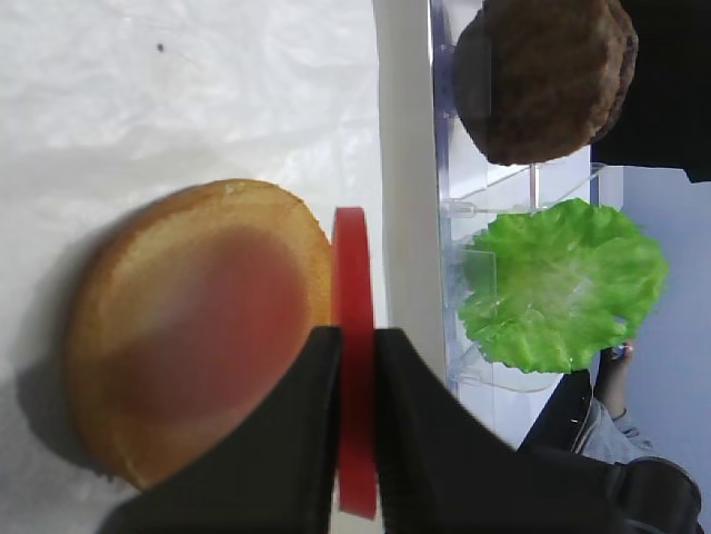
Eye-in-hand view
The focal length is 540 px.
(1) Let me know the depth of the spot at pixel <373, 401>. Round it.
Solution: 11cm
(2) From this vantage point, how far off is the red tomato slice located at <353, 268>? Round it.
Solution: 12cm
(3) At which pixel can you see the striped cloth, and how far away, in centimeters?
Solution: no striped cloth in this image
